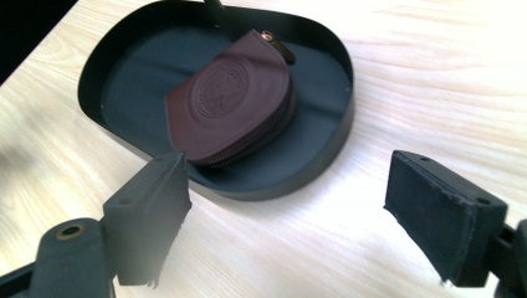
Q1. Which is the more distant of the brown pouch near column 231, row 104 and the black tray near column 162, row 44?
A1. black tray

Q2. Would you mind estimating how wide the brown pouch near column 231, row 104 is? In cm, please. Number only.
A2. 10.0

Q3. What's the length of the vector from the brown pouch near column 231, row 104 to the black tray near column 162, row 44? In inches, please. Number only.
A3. 6.8

